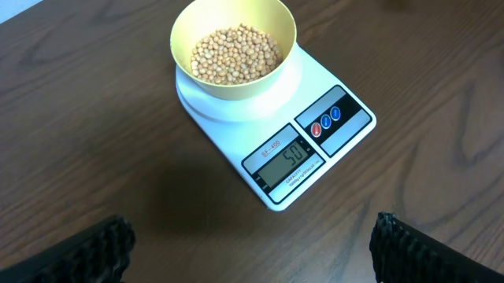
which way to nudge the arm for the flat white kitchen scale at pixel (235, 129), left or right left
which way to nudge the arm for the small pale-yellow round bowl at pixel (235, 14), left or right left
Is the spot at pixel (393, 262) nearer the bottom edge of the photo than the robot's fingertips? Yes.
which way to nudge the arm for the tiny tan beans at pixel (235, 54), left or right left
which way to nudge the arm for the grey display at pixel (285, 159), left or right right
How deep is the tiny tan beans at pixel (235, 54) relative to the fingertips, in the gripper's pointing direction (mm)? 210
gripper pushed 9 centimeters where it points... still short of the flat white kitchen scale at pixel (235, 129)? Yes.
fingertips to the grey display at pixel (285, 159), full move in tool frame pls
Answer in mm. right by 32, down by 57 and forward by 152
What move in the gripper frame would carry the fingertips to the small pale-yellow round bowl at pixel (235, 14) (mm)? left by 21, up by 75 and forward by 245
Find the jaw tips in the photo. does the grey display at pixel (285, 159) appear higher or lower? Higher.
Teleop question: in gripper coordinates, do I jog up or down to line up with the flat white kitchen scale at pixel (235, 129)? down
